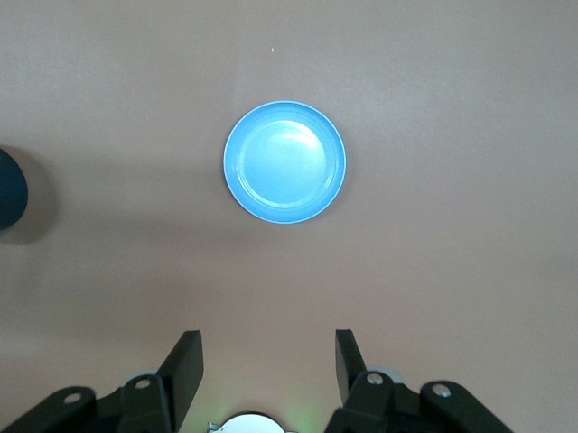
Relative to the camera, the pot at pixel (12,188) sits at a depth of 0.56m.
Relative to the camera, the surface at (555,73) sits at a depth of 0.55m.
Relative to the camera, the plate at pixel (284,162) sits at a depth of 0.58m.
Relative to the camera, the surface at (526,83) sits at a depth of 0.55m.
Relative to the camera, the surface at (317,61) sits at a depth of 0.55m.
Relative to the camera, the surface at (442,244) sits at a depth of 0.62m.
